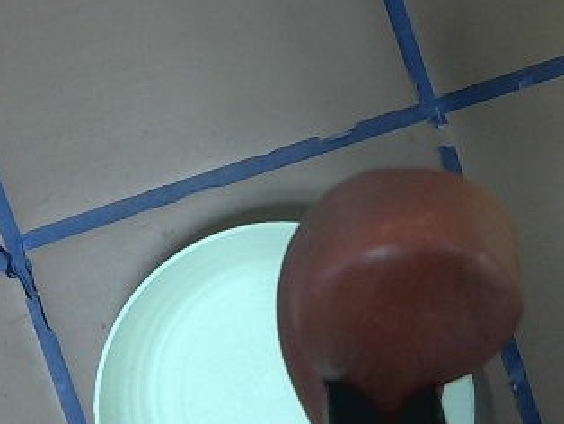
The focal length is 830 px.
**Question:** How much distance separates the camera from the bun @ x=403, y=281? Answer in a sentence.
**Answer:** Measured from the camera, the bun @ x=403, y=281 is 6.1 in away.

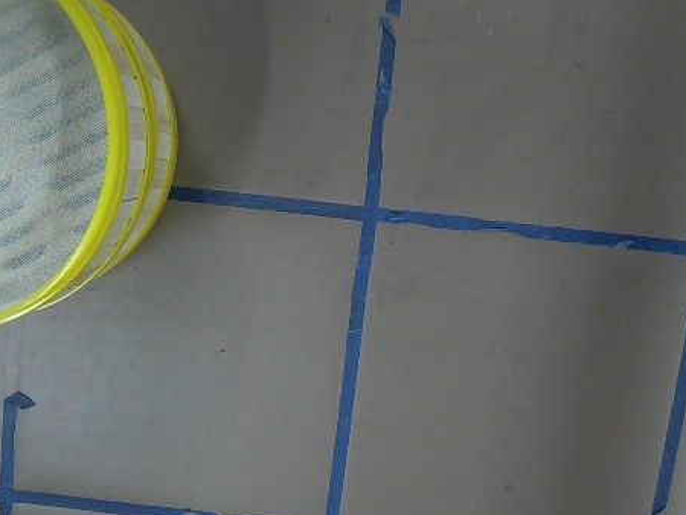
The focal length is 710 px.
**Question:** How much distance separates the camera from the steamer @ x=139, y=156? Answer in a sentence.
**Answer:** Measured from the camera, the steamer @ x=139, y=156 is 15.6 in away.

